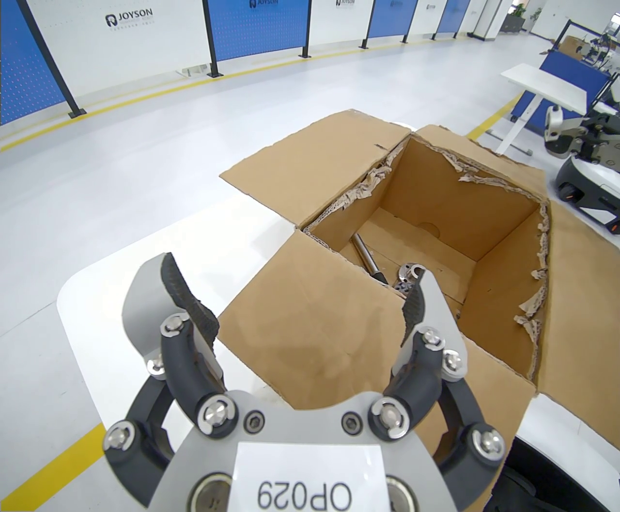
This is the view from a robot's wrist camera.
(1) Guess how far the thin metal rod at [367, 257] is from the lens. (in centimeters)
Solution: I'd say 39.9 centimeters.
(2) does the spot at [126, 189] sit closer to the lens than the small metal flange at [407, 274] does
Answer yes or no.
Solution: no
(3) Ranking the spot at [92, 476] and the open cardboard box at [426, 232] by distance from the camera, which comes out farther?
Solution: The more distant is the spot at [92, 476].
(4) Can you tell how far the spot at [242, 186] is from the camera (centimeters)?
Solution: Estimated at 25.4 centimeters.
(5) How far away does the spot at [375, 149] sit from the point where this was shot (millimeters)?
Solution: Estimated at 330 millimeters.
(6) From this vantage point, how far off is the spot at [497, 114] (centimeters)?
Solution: About 255.3 centimeters.
